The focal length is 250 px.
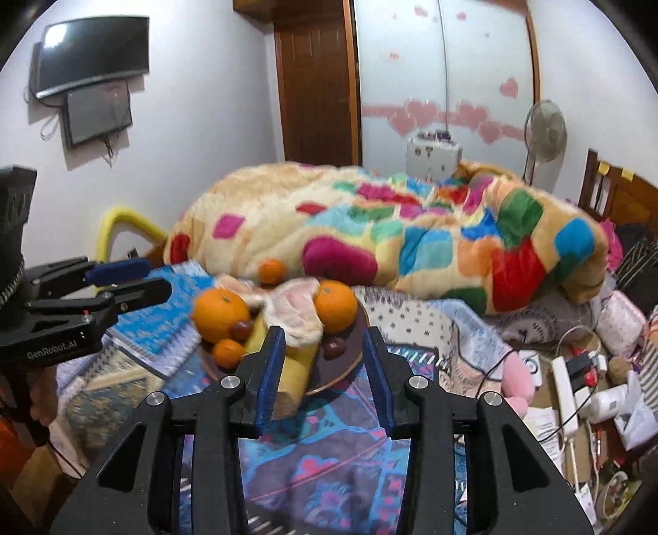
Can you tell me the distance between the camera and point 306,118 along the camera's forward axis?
2337 mm

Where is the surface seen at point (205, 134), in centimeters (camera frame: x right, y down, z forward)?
(-86.4, -103.3, 155.5)

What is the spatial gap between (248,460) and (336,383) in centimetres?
11.2

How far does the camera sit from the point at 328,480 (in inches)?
5.94

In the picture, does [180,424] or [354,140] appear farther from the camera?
[354,140]

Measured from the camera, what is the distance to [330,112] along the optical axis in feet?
7.318

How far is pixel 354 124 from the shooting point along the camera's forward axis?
172.1cm

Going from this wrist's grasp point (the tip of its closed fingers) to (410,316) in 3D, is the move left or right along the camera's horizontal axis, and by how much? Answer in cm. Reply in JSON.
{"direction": "right", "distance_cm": 10.8}

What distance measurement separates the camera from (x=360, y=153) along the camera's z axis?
187.0 centimetres

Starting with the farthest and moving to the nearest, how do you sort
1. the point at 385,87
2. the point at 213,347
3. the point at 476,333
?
the point at 385,87
the point at 476,333
the point at 213,347

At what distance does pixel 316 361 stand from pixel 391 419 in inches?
7.61

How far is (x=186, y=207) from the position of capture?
1532 mm

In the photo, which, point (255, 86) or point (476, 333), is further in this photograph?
point (255, 86)

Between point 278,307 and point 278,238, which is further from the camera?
point 278,238

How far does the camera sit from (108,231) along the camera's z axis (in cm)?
93.3

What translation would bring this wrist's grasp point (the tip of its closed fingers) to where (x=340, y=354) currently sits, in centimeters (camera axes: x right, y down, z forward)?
(1.8, 4.5, 12.1)

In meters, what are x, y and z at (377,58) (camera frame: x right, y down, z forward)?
(0.422, -1.629, 1.380)

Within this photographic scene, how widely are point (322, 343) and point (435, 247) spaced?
0.367 metres

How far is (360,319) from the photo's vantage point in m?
0.281

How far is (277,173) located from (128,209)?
884 mm

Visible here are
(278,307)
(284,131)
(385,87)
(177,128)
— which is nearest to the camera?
(278,307)

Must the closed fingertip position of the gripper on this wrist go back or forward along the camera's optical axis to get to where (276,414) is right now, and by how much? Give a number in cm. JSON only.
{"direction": "forward", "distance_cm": 3.9}

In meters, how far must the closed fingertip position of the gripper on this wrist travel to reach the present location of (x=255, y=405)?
0.064

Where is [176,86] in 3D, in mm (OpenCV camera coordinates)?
(-961, -1236, 1130)

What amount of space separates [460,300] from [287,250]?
36.9cm

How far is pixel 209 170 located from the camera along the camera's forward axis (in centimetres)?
169.2

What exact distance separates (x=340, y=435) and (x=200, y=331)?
0.580 ft
